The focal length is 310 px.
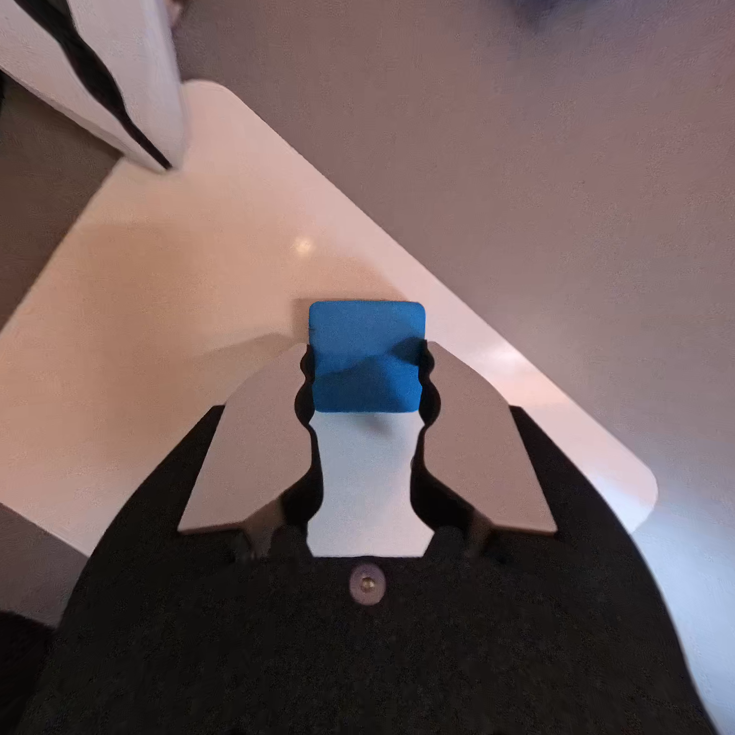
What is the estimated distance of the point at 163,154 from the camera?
0.426ft

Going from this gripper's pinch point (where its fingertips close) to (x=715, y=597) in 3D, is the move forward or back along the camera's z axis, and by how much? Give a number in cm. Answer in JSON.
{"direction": "forward", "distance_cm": 4.2}

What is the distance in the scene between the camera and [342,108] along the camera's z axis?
5.50 inches

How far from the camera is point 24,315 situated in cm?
14.8

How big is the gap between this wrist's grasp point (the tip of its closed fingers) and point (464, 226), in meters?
0.077

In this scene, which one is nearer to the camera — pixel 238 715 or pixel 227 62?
pixel 238 715

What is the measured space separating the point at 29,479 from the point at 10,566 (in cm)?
5.3

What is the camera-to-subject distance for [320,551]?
17.2 cm

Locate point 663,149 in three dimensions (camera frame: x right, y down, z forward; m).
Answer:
(0.141, -0.104, 0.147)

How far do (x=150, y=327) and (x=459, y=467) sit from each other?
156 millimetres

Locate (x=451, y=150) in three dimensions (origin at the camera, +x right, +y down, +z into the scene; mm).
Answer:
(39, -101, 144)

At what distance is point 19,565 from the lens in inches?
6.59

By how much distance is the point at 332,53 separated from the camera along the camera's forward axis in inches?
5.36

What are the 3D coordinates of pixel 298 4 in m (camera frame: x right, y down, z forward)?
(-0.030, -0.156, 0.133)

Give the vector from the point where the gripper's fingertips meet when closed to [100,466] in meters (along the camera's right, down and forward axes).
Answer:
(-0.138, 0.060, 0.016)

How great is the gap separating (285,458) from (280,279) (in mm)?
101

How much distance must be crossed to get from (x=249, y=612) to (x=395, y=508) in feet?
0.440

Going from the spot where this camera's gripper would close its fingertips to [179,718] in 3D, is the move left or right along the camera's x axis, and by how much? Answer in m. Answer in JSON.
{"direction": "left", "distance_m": 0.022}

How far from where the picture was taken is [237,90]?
5.39 inches

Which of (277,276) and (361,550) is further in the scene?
(361,550)

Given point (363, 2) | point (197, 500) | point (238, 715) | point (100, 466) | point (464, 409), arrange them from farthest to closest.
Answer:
point (100, 466) → point (363, 2) → point (464, 409) → point (197, 500) → point (238, 715)

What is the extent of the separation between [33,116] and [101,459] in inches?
6.30

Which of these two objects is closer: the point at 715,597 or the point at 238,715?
the point at 238,715

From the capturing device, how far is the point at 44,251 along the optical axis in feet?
0.472

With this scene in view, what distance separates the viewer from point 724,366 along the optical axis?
16.4 centimetres

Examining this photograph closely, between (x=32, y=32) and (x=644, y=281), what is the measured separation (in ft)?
0.840

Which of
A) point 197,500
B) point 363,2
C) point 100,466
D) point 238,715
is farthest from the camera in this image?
point 100,466
